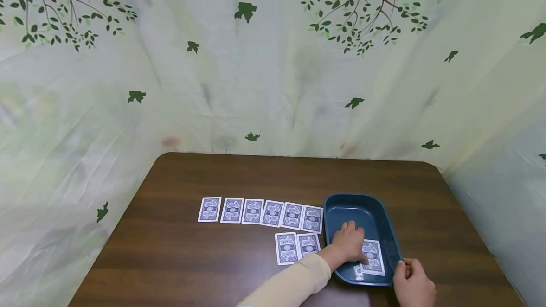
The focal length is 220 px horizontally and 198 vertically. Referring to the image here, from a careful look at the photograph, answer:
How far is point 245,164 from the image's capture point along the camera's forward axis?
819 mm

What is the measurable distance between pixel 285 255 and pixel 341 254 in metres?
0.161

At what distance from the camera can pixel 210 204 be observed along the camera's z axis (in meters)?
0.673

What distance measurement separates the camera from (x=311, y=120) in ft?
2.232

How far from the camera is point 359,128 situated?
0.709m

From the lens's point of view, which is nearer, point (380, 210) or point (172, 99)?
point (380, 210)

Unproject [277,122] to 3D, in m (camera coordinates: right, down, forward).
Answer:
(0.015, -0.107, 0.697)

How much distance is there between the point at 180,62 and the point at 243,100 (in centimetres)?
18.6

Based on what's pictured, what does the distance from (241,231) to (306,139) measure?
379 mm

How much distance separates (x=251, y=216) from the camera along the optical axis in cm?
64.3

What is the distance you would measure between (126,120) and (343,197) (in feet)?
2.108

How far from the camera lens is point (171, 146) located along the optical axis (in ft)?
2.638

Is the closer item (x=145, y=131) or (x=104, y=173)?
(x=104, y=173)

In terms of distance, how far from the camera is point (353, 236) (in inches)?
20.18

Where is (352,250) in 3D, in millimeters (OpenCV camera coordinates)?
(174, 235, 482)

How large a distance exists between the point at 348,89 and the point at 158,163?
69.5 centimetres

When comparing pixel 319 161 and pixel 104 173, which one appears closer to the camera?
pixel 104 173

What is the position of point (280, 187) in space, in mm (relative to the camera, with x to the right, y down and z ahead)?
(24, 122, 729)

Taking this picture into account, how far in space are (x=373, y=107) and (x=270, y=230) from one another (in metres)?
0.492

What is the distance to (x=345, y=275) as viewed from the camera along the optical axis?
497 mm

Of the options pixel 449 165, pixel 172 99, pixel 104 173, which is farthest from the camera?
pixel 449 165

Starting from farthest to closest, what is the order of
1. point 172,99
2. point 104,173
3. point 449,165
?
1. point 449,165
2. point 172,99
3. point 104,173

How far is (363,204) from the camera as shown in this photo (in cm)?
59.7
